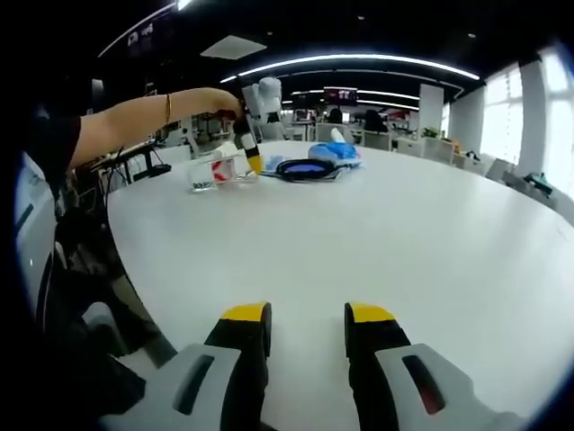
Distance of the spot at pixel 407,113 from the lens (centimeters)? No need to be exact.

From where the picture was taken, the spot at pixel 407,113 is about 404 cm away.

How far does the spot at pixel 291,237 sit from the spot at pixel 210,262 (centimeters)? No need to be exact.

Going straight from the spot at pixel 210,262 to the spot at pixel 291,237 covers 10 cm.

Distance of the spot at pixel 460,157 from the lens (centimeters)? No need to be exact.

Along the camera's viewing axis, the spot at pixel 460,157 is 199 cm out.

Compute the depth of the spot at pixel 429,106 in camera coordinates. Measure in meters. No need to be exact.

The camera is separated from the spot at pixel 429,106 by 3.60 m.

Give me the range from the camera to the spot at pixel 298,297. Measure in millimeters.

The camera sees the spot at pixel 298,297 at a depth of 148 mm.

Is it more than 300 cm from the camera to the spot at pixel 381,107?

Yes

